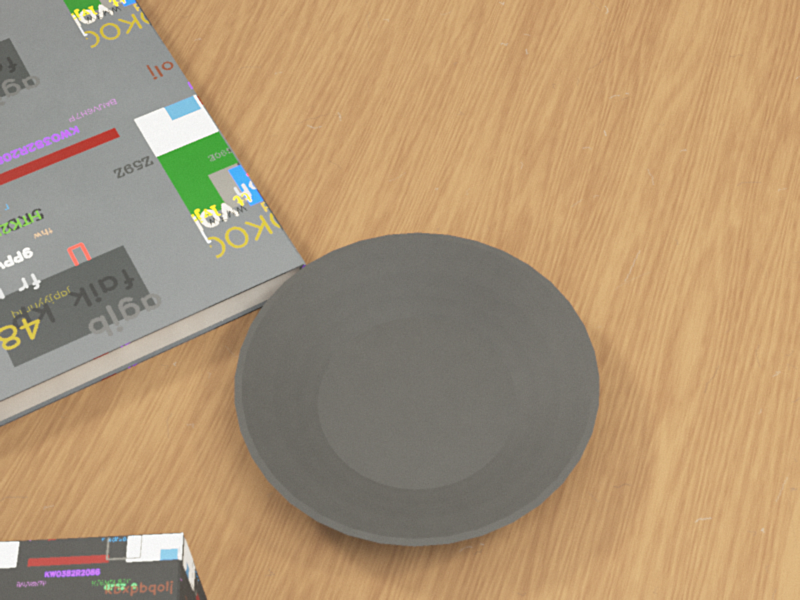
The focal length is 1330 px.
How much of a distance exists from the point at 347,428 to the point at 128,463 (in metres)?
0.091

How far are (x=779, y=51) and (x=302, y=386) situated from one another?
0.305 m

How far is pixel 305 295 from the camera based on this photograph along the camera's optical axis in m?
0.566

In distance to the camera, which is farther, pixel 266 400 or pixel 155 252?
pixel 155 252

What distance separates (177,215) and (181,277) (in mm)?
35

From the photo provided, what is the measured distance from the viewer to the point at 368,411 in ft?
1.800

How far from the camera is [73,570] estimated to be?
0.434m

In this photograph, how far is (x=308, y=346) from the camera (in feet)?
1.841

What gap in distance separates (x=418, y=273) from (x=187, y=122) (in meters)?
0.139

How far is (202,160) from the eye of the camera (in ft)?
2.004

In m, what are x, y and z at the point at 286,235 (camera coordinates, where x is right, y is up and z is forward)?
(-0.050, 0.029, 0.586)

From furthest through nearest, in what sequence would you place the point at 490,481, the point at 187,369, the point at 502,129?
the point at 502,129 → the point at 187,369 → the point at 490,481

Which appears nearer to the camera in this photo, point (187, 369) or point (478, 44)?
point (187, 369)

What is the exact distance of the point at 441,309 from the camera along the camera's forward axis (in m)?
0.574

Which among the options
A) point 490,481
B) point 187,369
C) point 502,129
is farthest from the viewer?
point 502,129

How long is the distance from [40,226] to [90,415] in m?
0.094

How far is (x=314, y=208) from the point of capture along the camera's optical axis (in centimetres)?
61.6

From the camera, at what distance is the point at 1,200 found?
0.600 metres

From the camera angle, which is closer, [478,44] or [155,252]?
[155,252]

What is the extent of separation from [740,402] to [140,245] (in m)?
0.266

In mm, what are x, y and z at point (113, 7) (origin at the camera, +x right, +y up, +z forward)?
(-145, 148, 670)

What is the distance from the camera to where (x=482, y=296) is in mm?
571

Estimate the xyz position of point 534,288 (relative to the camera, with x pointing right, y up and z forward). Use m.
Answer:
(0.057, 0.005, 0.563)
